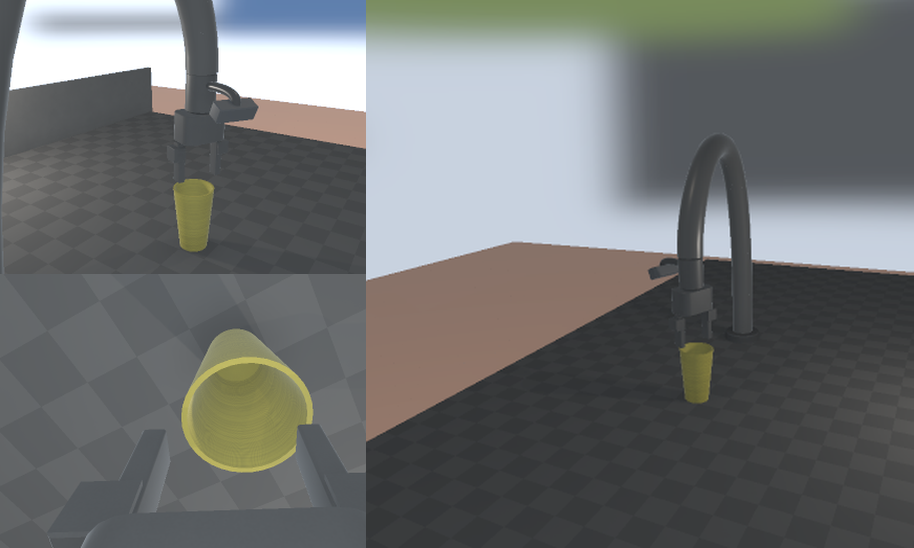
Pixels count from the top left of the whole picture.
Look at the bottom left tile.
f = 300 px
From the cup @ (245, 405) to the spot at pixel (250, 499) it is 14.4 cm.
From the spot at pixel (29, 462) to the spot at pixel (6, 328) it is 13.4 cm.
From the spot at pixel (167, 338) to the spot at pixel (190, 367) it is 3.1 cm.
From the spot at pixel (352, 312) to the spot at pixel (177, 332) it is 14.4 cm.
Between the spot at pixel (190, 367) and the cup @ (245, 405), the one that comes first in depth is the cup @ (245, 405).
